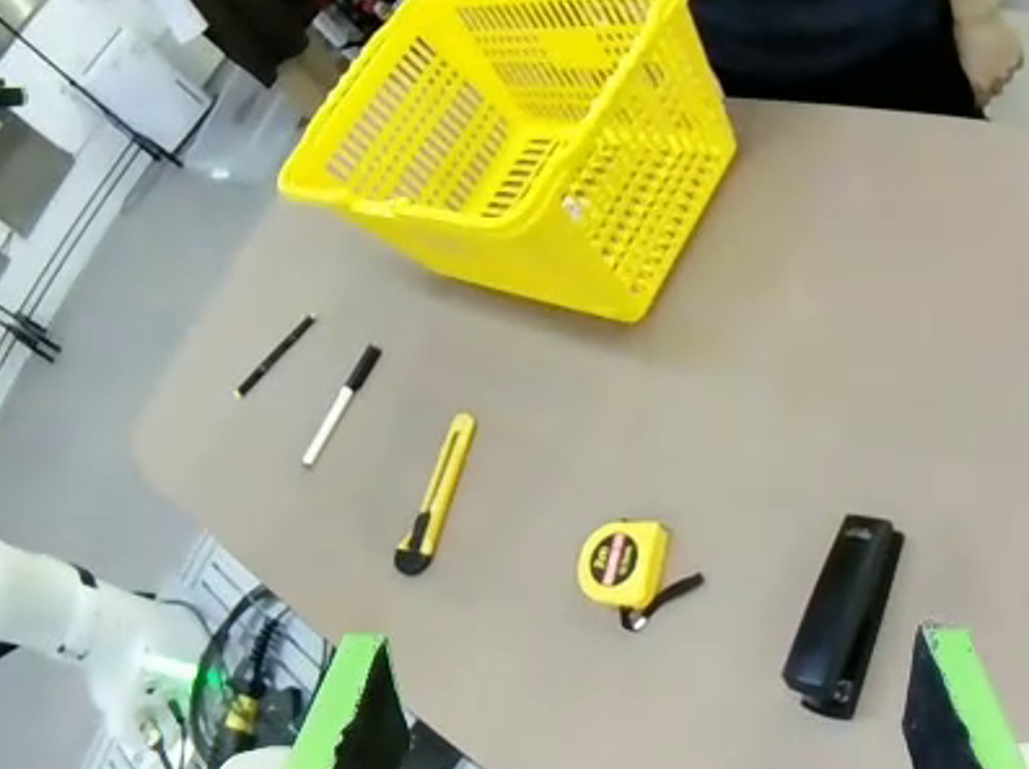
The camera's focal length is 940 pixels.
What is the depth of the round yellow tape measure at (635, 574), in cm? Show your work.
Real size ≈ 6.7 cm
Opposite edges: (602, 529), (659, 606)
Apparent size = √((659 − 602)² + (606 − 529)²) = 96 px
Depth = focal length × real size / apparent size = 940 × 6.7 / 96 = 65.6 cm
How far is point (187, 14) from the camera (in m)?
2.028
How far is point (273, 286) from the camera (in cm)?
109.3
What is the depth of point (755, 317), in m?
0.704
